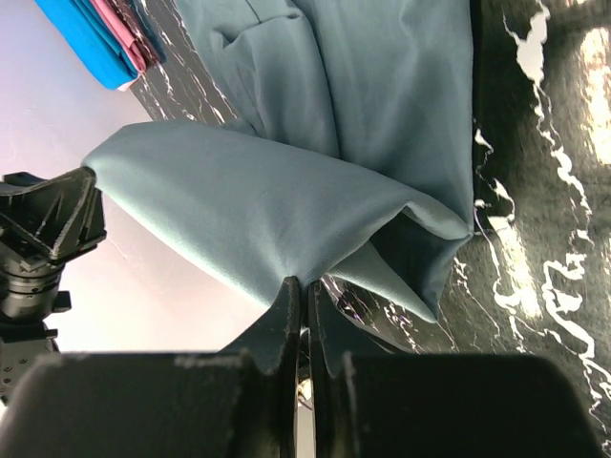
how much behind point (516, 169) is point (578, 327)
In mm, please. roughly 42mm
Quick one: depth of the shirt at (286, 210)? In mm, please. roughly 179mm
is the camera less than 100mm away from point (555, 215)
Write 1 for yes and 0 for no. 0
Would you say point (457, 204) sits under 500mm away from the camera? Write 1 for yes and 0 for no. 1
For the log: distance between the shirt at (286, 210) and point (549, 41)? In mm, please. roughly 128mm
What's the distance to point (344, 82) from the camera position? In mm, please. roughly 236mm
